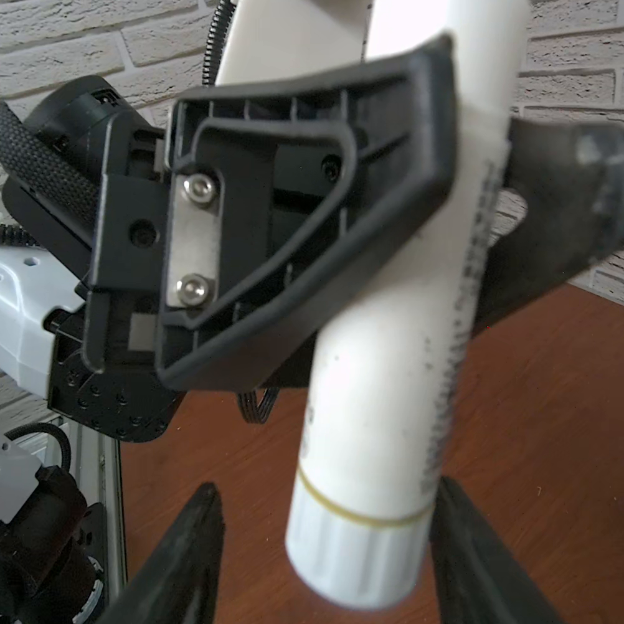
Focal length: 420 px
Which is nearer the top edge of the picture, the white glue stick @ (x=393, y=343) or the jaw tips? the white glue stick @ (x=393, y=343)
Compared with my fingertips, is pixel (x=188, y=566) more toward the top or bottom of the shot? bottom
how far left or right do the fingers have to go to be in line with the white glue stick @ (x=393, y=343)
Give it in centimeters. 1.0 cm right
